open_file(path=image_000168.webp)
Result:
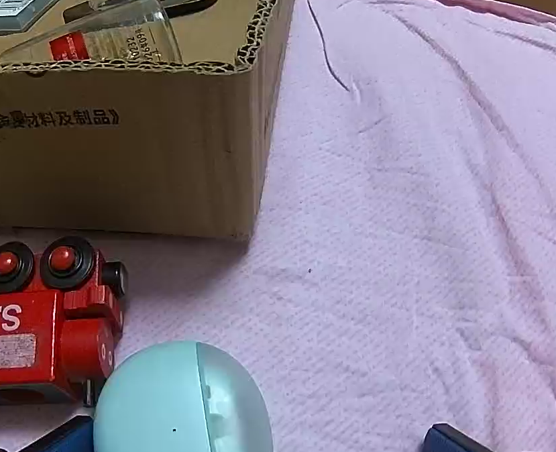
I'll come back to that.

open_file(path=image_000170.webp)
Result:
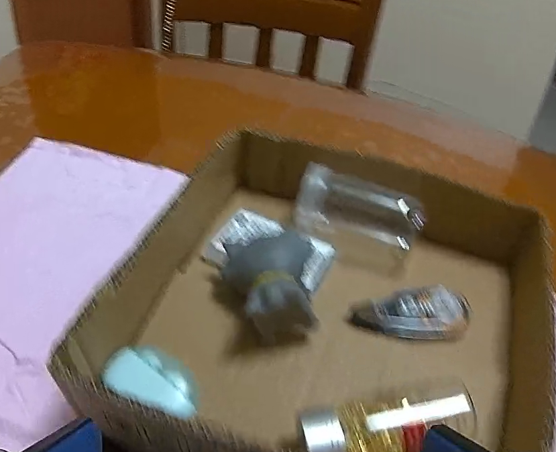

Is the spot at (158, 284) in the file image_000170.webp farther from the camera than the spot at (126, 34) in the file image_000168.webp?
yes
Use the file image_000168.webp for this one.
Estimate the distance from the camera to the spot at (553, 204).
19.7cm
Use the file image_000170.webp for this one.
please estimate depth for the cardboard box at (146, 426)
21.8cm
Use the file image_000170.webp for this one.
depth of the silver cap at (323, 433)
22.7cm
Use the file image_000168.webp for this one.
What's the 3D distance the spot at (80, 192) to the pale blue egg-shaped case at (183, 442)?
8.9cm
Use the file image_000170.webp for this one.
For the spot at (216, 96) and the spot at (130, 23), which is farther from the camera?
the spot at (130, 23)
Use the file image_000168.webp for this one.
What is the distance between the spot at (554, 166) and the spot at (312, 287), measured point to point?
13.8cm
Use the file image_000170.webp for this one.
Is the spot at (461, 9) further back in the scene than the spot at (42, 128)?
yes
